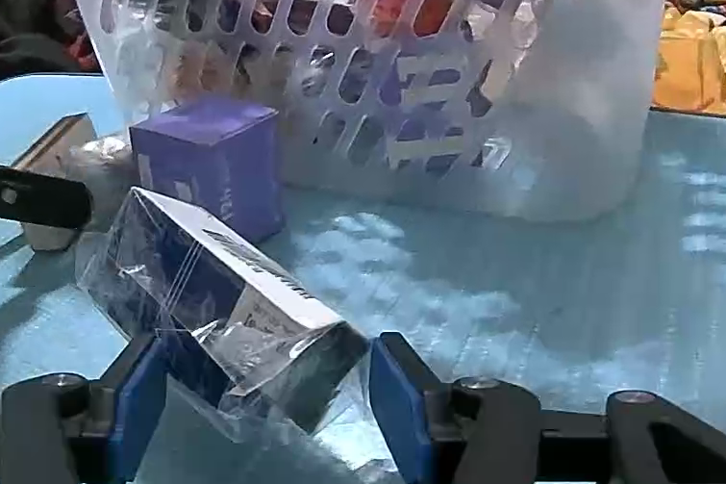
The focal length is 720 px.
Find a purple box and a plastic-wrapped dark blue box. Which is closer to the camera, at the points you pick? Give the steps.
Purple box: at (210, 150), depth ≈ 23.8 cm
Plastic-wrapped dark blue box: at (253, 345), depth ≈ 13.1 cm
Depths: 13.1 < 23.8
Answer: plastic-wrapped dark blue box
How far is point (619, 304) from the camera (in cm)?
20.1
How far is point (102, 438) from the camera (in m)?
0.09
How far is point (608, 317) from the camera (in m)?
0.20
